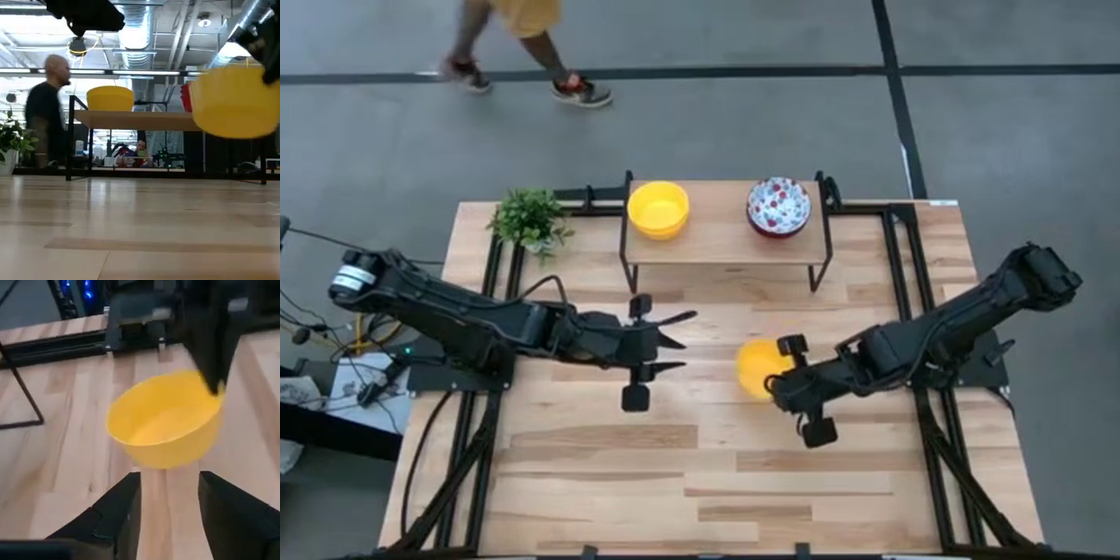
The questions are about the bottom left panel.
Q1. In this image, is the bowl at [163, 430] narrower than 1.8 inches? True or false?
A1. False

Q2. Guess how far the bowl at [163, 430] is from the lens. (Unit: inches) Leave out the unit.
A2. 12.0

